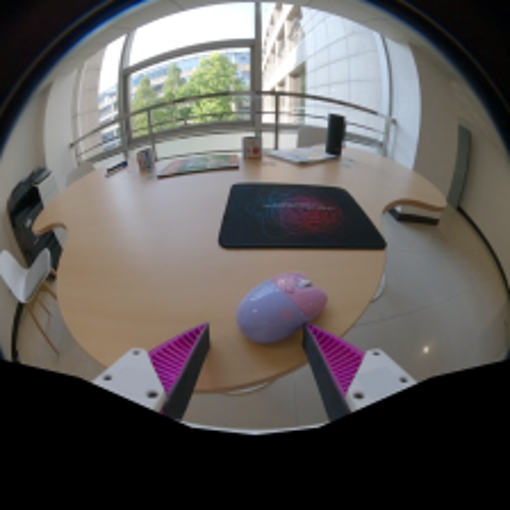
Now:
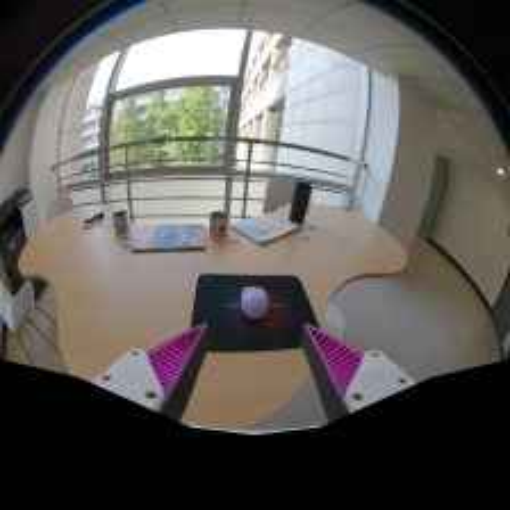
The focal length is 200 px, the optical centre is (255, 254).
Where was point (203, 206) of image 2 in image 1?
hidden
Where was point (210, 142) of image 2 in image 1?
[234, 97]
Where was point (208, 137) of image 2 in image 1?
[231, 92]
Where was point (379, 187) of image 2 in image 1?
[409, 142]
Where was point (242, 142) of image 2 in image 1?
[268, 95]
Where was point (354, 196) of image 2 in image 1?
[386, 151]
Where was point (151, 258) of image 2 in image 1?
[178, 179]
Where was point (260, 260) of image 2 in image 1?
[301, 175]
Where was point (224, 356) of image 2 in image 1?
[265, 253]
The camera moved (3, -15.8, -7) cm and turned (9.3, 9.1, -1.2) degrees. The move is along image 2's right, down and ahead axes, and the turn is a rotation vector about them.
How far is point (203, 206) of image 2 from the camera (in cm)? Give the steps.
Match in image 1: hidden, so can't triangulate
Depth ≈ 207.3 cm
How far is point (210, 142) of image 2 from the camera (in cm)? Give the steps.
Match in image 1: (234, 97)
Lens distortion: too large to triangulate
Depth ≈ 173.9 cm
